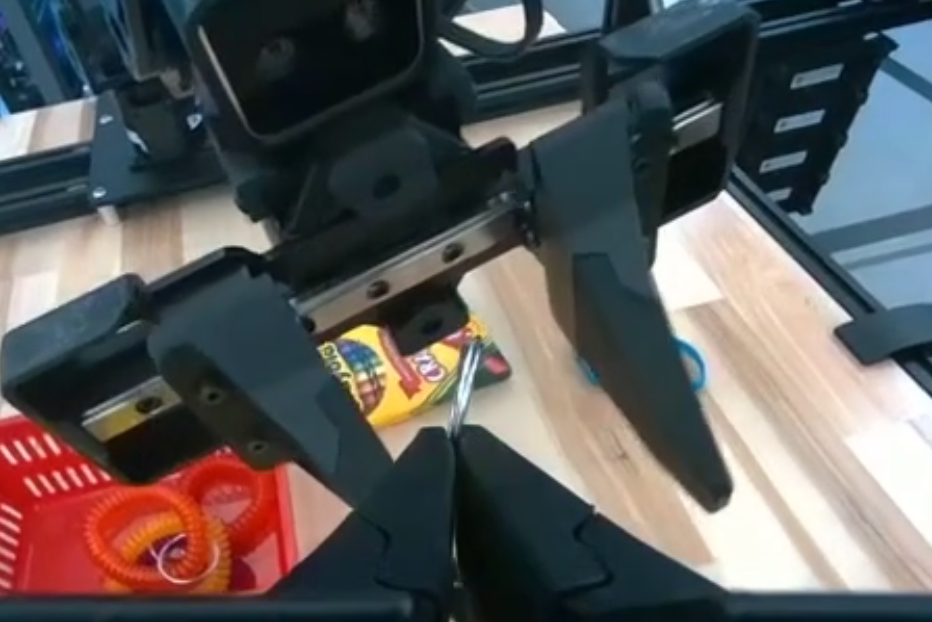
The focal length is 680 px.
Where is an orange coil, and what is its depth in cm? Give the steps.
Location: (134, 502)
Endpoints: (86, 538), (209, 538)
Size in the image = 209 - 86 = 123 px
True size ≈ 5.2 cm
Depth = focal length × true size / size in the image = 680 × 5.2 / 123 = 28.7 cm
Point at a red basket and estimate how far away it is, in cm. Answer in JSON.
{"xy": [13, 491], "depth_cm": 32.8}
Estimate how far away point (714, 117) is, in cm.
16.4
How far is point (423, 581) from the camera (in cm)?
6.0
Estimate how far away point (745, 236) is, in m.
0.42
